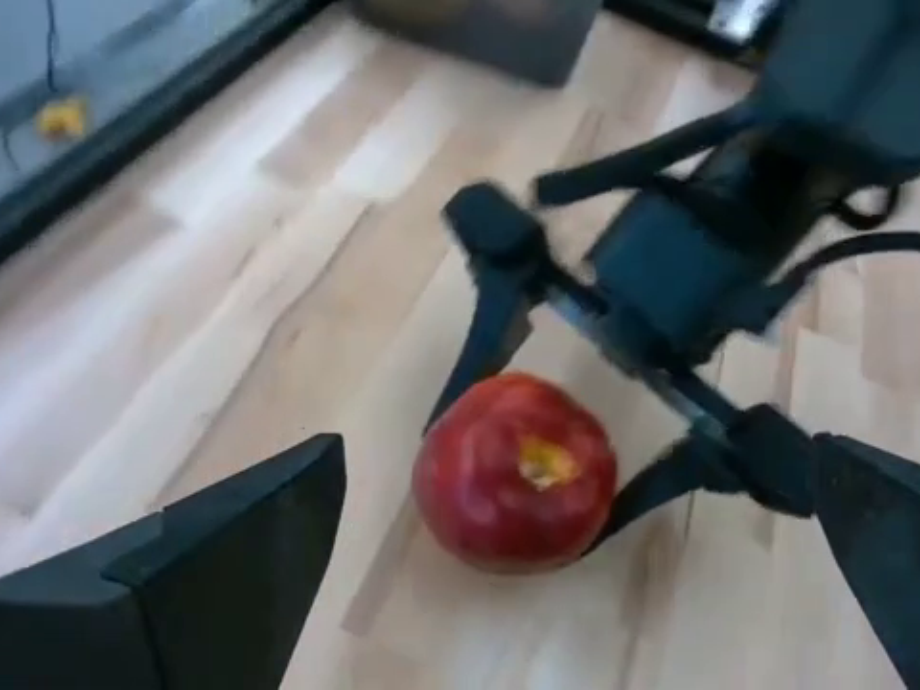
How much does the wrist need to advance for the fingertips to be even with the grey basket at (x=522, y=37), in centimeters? Approximately 40.9cm
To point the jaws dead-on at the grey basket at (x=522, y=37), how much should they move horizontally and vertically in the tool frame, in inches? Left 0.5in; up 4.6in
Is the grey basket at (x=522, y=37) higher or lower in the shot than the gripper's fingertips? Higher
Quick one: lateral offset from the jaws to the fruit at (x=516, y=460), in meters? Left 0.013m
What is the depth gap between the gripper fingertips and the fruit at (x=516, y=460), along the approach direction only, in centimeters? Approximately 9.7cm
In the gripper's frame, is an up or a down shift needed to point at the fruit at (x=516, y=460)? Down
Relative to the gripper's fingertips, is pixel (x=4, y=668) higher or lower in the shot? Lower
